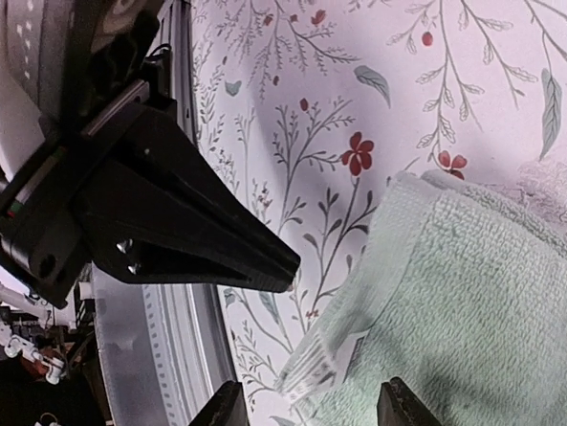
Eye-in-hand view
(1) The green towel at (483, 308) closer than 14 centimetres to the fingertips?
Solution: yes
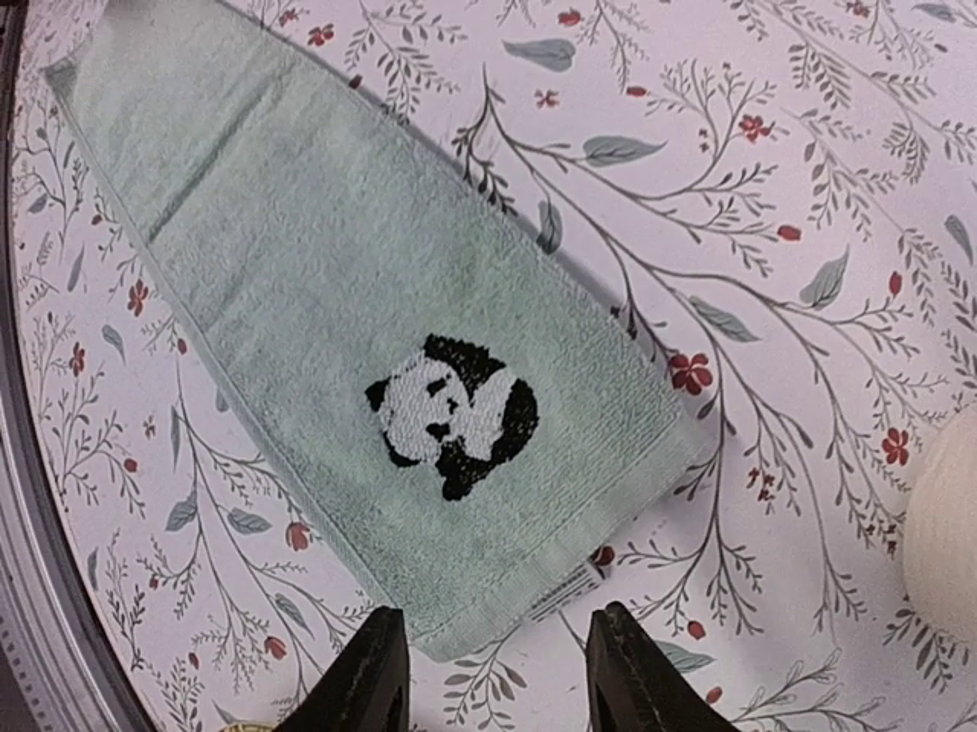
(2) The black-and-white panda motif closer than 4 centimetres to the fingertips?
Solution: no
